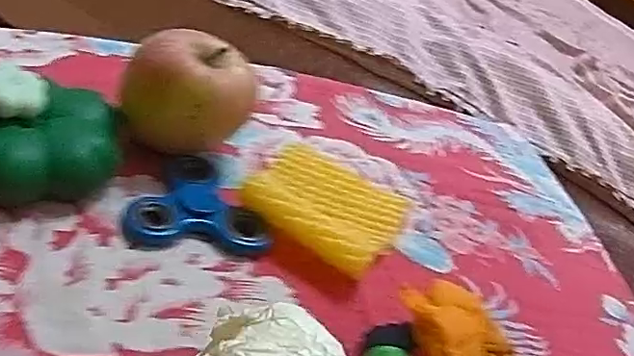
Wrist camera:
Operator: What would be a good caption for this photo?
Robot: A handful of colourful small objects laid out on a patterned surface.
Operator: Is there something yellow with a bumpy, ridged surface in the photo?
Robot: Yes, there is
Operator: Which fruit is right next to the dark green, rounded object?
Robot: The apple
Operator: Find the distance between the blue fidget spinner seen at x=193, y=214 and the camera. I need it in centimeters.
Robot: 28.0 cm from the camera.
Operator: How far does the camera sit from the orange scrap seen at x=458, y=338 (centimeters)?
Robot: Somewhere near 23.1 cm.
Operator: Does the apple seen at x=187, y=87 measure less than 10 cm from side to side?
Robot: yes
